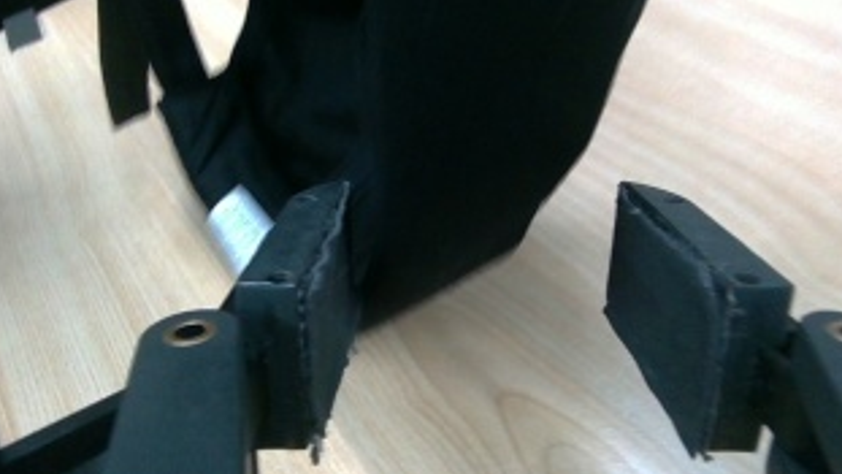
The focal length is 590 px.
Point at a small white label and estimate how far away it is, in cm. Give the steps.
Position in the image: (239, 223)
Edges: (221, 244), (260, 211)
Apparent span = sqrt((260 - 221)^2 + (244 - 211)^2) = 51 px
Real span ≈ 2.0 cm
Distance from the camera = focal length * real span / apparent span = 590 * 2.0 / 51 = 23.1 cm
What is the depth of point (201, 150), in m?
0.224
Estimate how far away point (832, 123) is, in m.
0.212
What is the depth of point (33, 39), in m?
0.373
